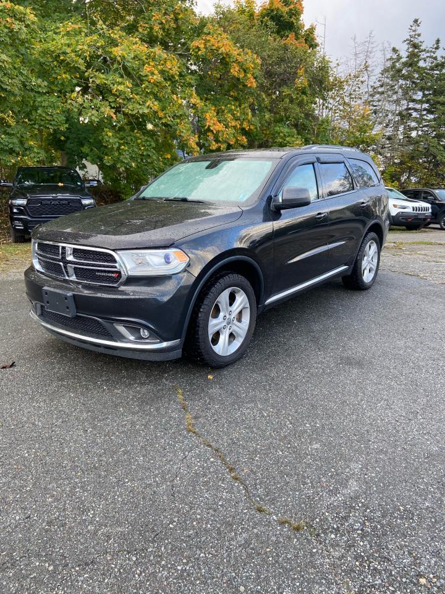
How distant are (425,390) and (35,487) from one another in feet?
8.82

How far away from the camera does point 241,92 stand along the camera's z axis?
15.0m

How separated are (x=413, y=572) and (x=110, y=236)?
2.50 m

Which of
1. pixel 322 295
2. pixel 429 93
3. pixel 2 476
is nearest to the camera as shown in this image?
pixel 2 476

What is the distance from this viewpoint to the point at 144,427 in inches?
104

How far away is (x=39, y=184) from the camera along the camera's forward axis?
34.3 ft

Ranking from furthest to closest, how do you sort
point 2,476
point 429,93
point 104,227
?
point 429,93 > point 104,227 > point 2,476

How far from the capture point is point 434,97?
33.0 meters

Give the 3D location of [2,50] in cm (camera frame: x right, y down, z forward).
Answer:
(-453, -506, 866)

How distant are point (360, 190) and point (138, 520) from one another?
15.1 ft

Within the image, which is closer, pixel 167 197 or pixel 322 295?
pixel 167 197

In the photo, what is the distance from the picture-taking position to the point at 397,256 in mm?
9070

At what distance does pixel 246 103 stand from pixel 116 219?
1347cm

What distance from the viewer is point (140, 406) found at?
2873 millimetres

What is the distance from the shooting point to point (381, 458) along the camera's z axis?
7.80 ft

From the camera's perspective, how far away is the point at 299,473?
88.7 inches

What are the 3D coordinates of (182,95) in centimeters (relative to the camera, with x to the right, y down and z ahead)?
(-115, -573, 1201)

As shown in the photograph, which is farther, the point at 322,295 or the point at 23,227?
the point at 23,227

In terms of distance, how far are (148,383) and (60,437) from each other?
0.79 metres

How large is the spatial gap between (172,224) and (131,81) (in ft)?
30.0

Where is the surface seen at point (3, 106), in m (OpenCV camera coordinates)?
(-5.03, -4.36, 9.69)

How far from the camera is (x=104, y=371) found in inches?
131
